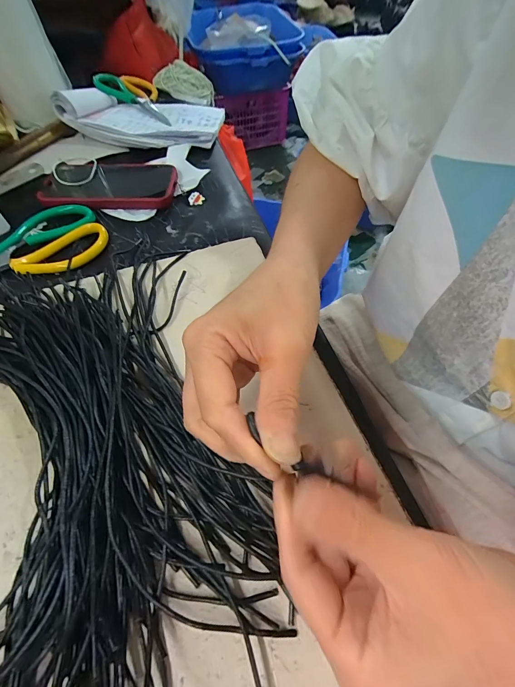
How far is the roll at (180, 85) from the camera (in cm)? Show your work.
Edges: (157, 73), (214, 106)
Actual size ≈ 11.8 cm
Size in the image = √((214 - 157)² + (106 - 73)²) = 66 px
Focal length ≈ 330 px
Distance from the camera = focal length · actual size / size in the image = 330 · 11.8 / 66 = 59.0 cm
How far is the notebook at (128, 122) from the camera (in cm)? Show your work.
Edges: (52, 106), (219, 133)
Actual size ≈ 25.6 cm
Size in the image = √((219 - 52)² + (133 - 106)²) = 169 px
Distance from the camera = focal length · actual size / size in the image = 330 · 25.6 / 169 = 50.0 cm
